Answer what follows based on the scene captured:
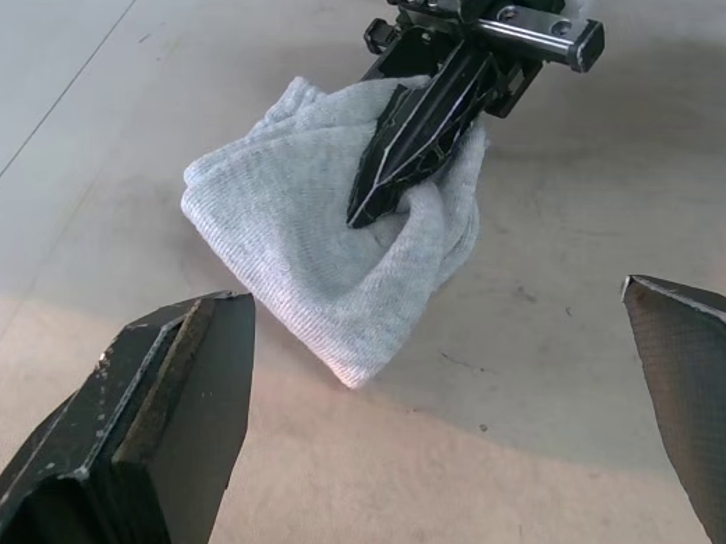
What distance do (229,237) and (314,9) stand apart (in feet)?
0.579

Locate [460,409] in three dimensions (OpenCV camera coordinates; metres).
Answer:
(0.030, 0.043, 0.169)

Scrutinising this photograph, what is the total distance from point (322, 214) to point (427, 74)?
0.074 metres

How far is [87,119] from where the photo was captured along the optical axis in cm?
23.8

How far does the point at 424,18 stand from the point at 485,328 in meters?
0.113

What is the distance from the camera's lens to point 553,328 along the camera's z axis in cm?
18.8

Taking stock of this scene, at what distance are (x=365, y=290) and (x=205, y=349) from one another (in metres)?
0.095

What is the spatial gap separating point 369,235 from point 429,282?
0.086 feet

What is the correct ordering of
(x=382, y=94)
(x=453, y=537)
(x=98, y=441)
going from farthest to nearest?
(x=382, y=94) > (x=453, y=537) > (x=98, y=441)

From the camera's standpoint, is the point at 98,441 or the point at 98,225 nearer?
the point at 98,441

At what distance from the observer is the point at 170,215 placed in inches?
8.11

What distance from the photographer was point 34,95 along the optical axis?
246 millimetres

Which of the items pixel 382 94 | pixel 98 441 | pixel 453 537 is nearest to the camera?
pixel 98 441

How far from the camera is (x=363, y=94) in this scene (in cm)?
19.6

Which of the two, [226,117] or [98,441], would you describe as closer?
[98,441]

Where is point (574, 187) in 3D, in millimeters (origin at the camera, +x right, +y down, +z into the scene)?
(89, -35, 227)

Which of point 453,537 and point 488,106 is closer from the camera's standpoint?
point 453,537

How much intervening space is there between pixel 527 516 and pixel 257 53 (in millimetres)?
231

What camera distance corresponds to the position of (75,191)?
0.704 feet

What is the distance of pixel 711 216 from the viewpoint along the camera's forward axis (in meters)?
0.221

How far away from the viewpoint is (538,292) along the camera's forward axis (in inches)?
7.72

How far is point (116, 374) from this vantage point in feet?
0.223

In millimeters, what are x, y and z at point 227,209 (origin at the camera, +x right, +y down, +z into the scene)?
(-42, -19, 172)
